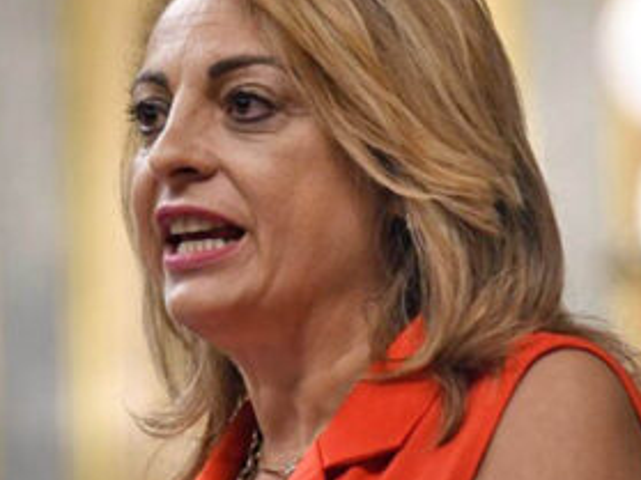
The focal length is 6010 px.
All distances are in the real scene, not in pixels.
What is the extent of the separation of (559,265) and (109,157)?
11.1 metres

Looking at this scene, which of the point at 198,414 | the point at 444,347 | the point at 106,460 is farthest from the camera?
the point at 106,460

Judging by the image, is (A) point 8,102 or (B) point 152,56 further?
(A) point 8,102

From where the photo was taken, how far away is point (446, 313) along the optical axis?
174 inches

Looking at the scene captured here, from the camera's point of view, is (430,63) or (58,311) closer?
(430,63)

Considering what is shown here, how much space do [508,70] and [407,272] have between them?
0.61 feet

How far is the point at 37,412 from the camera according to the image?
610 inches

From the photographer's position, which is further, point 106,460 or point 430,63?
point 106,460

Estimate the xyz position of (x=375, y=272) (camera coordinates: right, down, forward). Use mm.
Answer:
(43, 25, 4671)

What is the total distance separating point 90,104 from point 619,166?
1.39 metres

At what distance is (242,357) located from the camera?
478cm

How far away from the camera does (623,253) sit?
574 inches

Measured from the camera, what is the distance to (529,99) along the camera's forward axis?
1569 centimetres

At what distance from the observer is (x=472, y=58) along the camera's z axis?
448 cm

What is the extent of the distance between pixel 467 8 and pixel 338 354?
0.34 meters

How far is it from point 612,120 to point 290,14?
11315 mm

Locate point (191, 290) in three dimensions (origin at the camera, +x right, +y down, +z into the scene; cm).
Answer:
(-10, 4, 464)

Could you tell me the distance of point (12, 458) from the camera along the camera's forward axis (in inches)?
608

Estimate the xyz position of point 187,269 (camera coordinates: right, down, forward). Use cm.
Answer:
(-10, 2, 466)

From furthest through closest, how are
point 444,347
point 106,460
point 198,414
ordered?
point 106,460, point 198,414, point 444,347

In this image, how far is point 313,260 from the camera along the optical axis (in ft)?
15.1

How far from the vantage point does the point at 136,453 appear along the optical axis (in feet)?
50.7

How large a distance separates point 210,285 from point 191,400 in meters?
0.58
